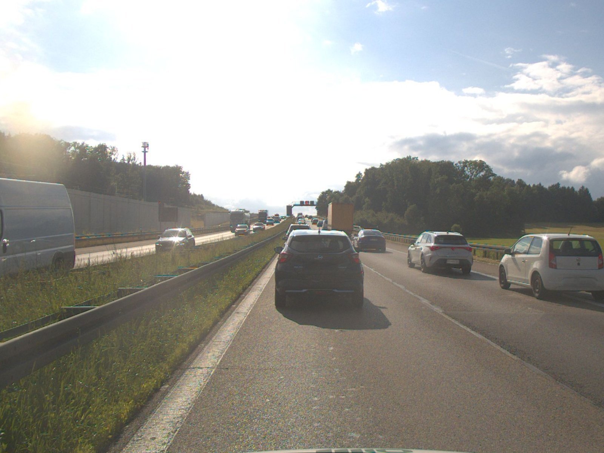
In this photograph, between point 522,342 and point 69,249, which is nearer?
point 522,342

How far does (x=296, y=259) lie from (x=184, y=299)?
8.06 feet

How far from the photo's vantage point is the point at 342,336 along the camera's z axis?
8.80 metres

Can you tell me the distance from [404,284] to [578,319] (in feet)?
22.4

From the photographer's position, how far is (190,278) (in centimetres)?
1086

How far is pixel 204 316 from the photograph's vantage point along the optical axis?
9.66 metres

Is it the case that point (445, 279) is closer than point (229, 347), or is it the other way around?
point (229, 347)

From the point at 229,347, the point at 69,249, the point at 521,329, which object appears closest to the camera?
the point at 229,347

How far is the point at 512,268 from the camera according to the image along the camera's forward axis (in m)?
15.7

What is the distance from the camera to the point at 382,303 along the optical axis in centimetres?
1242

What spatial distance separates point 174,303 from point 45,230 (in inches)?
310

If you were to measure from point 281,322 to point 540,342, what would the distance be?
158 inches

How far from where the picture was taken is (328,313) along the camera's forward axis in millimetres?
10983

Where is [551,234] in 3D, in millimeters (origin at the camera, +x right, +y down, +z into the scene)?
(5857, 175, 14050)

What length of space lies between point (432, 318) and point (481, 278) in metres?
9.74

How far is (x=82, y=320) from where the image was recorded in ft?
18.3

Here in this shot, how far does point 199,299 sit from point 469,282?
9.59 m

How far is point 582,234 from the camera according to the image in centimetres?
1389

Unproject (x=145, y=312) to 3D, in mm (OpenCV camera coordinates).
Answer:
(-1971, 1028, 7797)

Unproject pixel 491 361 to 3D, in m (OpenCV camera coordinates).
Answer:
(2.24, 1.53, 7.11)

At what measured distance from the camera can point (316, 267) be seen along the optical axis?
1136cm

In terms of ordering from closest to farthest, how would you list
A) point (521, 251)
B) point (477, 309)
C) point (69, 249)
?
point (477, 309) → point (521, 251) → point (69, 249)

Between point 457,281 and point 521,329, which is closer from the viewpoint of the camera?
point 521,329
